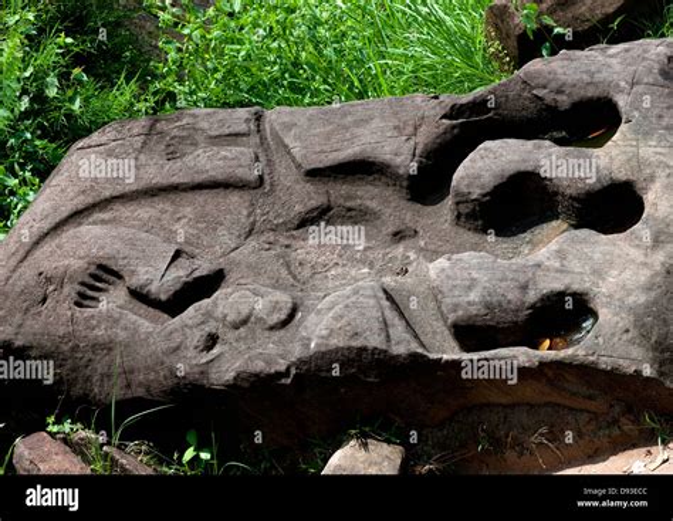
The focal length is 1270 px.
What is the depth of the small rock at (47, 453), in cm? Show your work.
Edges: (13, 467), (89, 467)
Physical size ≈ 26.2 cm
Size in the image = 89 - 13 = 76 px
Depth = focal length × physical size / size in the image = 1270 × 26.2 / 76 = 437.8 cm
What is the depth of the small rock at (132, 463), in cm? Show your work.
Edges: (103, 447), (154, 474)
Physical size ≈ 20.1 cm
Size in the image = √((154 - 103)² + (474 - 447)²) = 58 px
Depth = focal length × physical size / size in the image = 1270 × 20.1 / 58 = 440.1 cm
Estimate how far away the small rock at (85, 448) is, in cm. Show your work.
Edges: (70, 434), (95, 458)
Physical size ≈ 12.4 cm
Size in the image = √((95 - 70)² + (458 - 434)²) = 35 px
Depth = focal length × physical size / size in the image = 1270 × 12.4 / 35 = 449.9 cm
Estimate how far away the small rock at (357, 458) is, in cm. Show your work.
Edges: (330, 456), (404, 456)
Physical size ≈ 24.1 cm
Size in the image = 404 - 330 = 74 px
Depth = focal length × physical size / size in the image = 1270 × 24.1 / 74 = 413.6 cm
